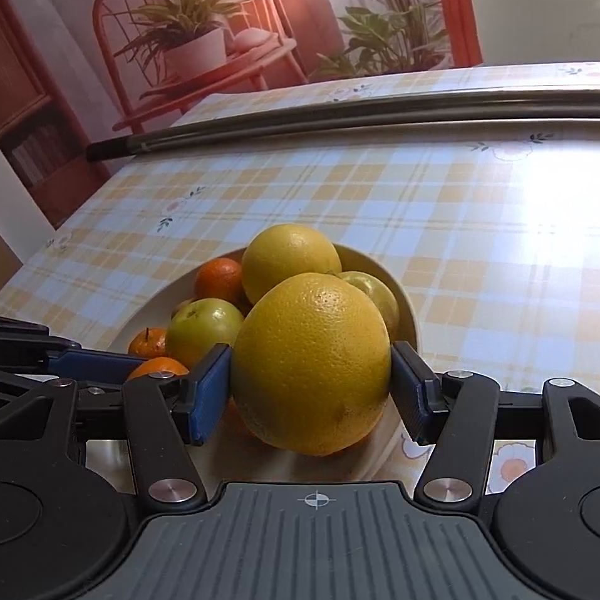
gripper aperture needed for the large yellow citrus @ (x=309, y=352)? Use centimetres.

4.5 centimetres

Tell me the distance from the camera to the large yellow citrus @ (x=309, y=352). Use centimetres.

12.2 centimetres

